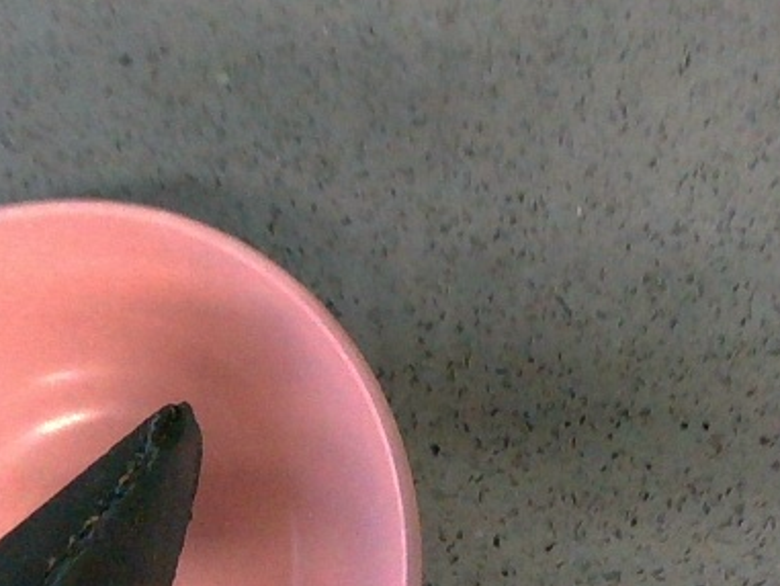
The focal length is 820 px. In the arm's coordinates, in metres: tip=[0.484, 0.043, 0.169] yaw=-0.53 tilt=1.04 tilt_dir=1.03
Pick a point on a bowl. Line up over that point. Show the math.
Bowl: at (31, 412)
Going straight down, the gripper lands at: (458, 555)
Error right in the picture: about -0.100 m
Error up in the picture: about 0.026 m
Picture right, in the arm's axes = (cos(yaw), sin(yaw)) = (cos(-0.53), sin(-0.53)) = (0.863, -0.506)
Picture up, in the arm's axes = (-sin(yaw), cos(yaw)) = (0.506, 0.863)
Move = error right * picture right + error up * picture up = -0.100 * (0.863, -0.506) + 0.026 * (0.506, 0.863) = (-0.073, 0.073) m
Goal = tip + move = (0.484, 0.043) + (-0.073, 0.073) = (0.411, 0.116) m
Distance to move = sqrt((-0.073)^2 + 0.073^2) = 0.103 m
Lined up before moving (within 0.02 m)? 0.103 >= 0.02, so no
